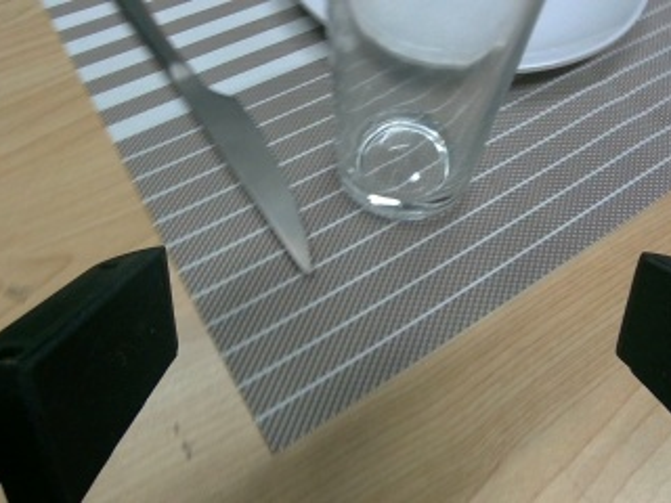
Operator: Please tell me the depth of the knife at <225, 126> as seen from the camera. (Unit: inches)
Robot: 8.3 inches.
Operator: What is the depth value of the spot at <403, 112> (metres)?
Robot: 0.139 metres.
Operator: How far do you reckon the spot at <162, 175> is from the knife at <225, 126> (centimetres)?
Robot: 3.5 centimetres.
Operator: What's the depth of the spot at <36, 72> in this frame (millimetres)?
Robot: 234 millimetres.
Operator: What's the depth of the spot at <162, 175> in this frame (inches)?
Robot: 7.9 inches.
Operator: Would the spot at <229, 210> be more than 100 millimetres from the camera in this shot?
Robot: Yes.
